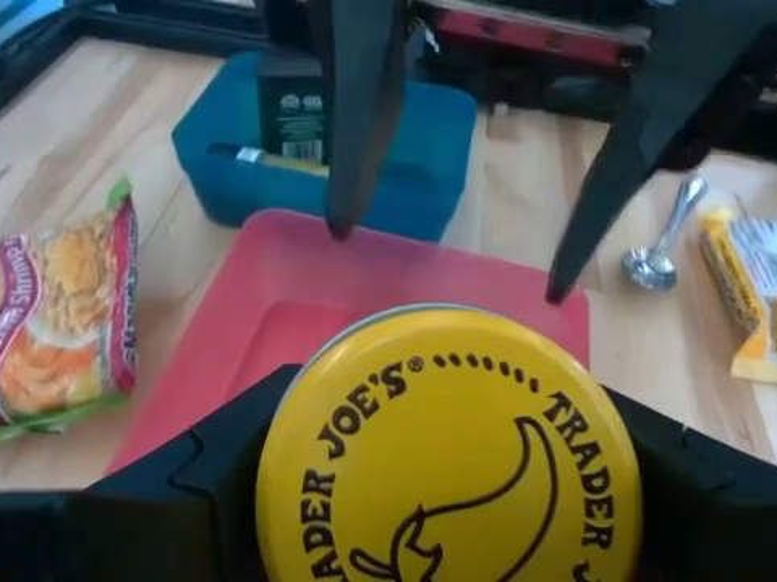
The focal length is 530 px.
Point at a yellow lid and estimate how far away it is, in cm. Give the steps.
Position in the image: (447, 466)
Edge pixels: (266, 443), (630, 443)
Span in pixels = 630 - 266 = 364 px
Actual span ~ 4.5 cm
Distance = focal length * actual span / span in pixels = 530 * 4.5 / 364 = 6.6 cm
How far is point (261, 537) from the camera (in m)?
0.065
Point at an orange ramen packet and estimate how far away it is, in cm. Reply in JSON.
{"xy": [26, 358], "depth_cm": 24.7}
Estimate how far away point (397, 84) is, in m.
0.153
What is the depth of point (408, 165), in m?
0.409
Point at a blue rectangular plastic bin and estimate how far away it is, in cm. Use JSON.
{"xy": [238, 186], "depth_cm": 33.5}
